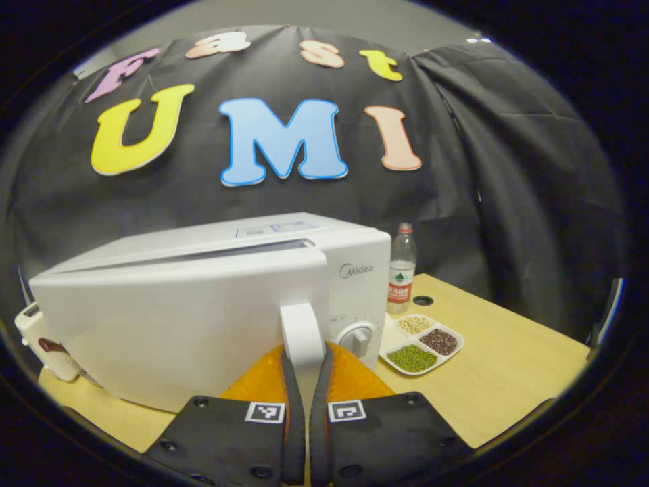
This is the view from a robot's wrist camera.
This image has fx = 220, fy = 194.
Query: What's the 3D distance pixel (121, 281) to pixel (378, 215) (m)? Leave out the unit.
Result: 0.668
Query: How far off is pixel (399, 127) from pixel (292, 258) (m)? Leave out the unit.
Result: 0.824
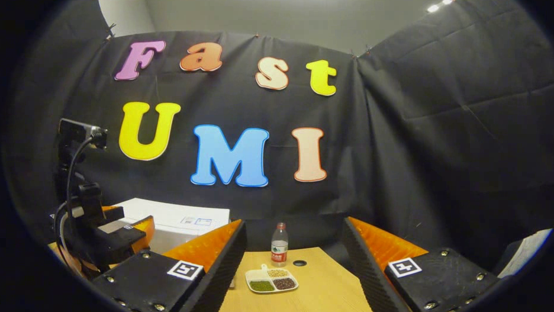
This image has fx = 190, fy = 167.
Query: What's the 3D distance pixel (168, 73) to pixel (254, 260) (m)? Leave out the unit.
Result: 1.094
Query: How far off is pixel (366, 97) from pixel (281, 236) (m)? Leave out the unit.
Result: 0.959
